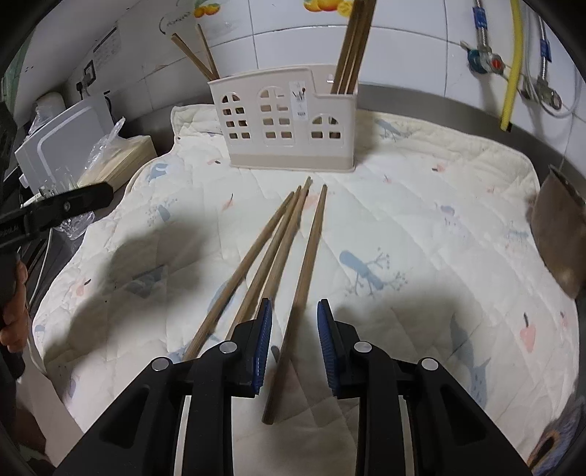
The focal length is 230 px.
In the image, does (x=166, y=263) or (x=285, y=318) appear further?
(x=166, y=263)

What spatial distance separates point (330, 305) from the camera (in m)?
0.159

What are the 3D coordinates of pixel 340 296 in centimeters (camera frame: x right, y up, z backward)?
(3.6, -3.5, -16.3)

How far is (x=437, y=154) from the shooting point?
0.284m

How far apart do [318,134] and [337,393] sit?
27.0 cm

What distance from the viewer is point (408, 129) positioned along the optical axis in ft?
0.940

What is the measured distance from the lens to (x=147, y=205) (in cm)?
28.8

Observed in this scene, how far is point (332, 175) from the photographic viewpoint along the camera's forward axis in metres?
0.282

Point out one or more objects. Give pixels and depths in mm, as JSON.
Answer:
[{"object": "beige utensil holder", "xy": [286, 114], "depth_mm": 241}, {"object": "quilted mat", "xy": [421, 190], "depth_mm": 247}]

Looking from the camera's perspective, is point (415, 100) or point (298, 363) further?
point (415, 100)

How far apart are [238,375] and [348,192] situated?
0.231 meters

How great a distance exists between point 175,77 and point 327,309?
1.864 feet

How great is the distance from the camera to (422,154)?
0.964 ft

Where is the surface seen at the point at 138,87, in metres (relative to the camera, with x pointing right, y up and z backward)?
(-0.414, 0.435, -0.381)

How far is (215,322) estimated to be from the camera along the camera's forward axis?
15.6cm

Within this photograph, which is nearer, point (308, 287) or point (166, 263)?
point (308, 287)

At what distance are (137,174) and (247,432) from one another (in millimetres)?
444

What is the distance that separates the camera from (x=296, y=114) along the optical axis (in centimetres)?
23.8
